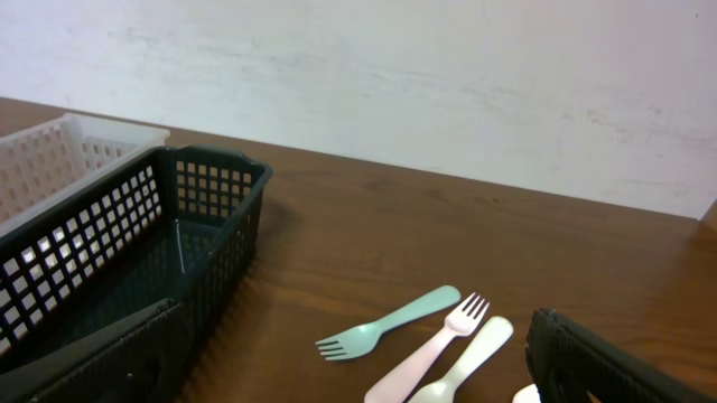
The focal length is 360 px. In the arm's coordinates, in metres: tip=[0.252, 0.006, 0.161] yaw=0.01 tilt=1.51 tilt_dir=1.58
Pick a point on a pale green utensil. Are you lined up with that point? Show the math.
Pale green utensil: at (354, 341)
Spot straight below the gripper: below the picture
Error right in the picture ≈ 0.012 m
Error up in the picture ≈ 0.144 m
Picture right, in the arm's axes = (cos(yaw), sin(yaw)) = (cos(0.01), sin(0.01)) = (1.000, 0.010)
Picture up, in the arm's axes = (-sin(yaw), cos(yaw)) = (-0.010, 1.000)
Move = error right · picture right + error up · picture up = 0.012 · (1.000, 0.010) + 0.144 · (-0.010, 1.000) = (0.011, 0.144) m
Target = tip + move = (0.252, 0.006) + (0.011, 0.144) = (0.263, 0.150) m
Length of the move = √(0.011² + 0.144²) = 0.144 m
Lined up (within 0.02 m)? 0.144 ≥ 0.02, so no
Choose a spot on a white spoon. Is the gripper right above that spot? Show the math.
White spoon: at (491, 337)
Spot straight below the gripper: below the picture
Error right in the picture ≈ 0.136 m
Error up in the picture ≈ 0.163 m
Picture right, in the arm's axes = (cos(yaw), sin(yaw)) = (cos(0.01), sin(0.01)) = (1.000, 0.010)
Picture up, in the arm's axes = (-sin(yaw), cos(yaw)) = (-0.010, 1.000)
Move = error right · picture right + error up · picture up = 0.136 · (1.000, 0.010) + 0.163 · (-0.010, 1.000) = (0.134, 0.164) m
Target = tip + move = (0.252, 0.006) + (0.134, 0.164) = (0.386, 0.170) m
Length of the move = √(0.134² + 0.164²) = 0.212 m
Lined up (within 0.02 m)? 0.212 ≥ 0.02, so no
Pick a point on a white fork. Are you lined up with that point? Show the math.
White fork: at (464, 315)
Spot straight below the gripper: below the picture
Error right in the picture ≈ 0.117 m
Error up in the picture ≈ 0.187 m
Picture right, in the arm's axes = (cos(yaw), sin(yaw)) = (cos(0.01), sin(0.01)) = (1.000, 0.010)
Picture up, in the arm's axes = (-sin(yaw), cos(yaw)) = (-0.010, 1.000)
Move = error right · picture right + error up · picture up = 0.117 · (1.000, 0.010) + 0.187 · (-0.010, 1.000) = (0.115, 0.188) m
Target = tip + move = (0.252, 0.006) + (0.115, 0.188) = (0.367, 0.194) m
Length of the move = √(0.115² + 0.188²) = 0.220 m
Lined up (within 0.02 m)? 0.220 ≥ 0.02, so no
